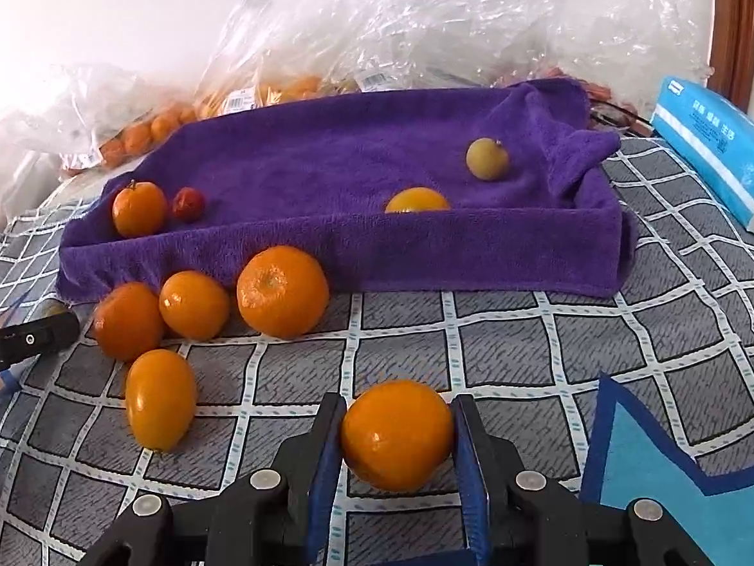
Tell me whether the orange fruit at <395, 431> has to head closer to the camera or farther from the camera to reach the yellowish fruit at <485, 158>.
farther
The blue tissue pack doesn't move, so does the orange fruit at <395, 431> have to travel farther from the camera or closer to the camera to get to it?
farther
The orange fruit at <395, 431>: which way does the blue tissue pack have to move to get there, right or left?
left
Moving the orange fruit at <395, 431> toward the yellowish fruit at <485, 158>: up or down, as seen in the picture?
up
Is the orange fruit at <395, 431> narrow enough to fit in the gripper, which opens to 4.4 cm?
yes
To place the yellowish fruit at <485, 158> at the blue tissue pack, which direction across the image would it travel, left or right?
right
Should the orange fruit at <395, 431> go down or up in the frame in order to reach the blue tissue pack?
up
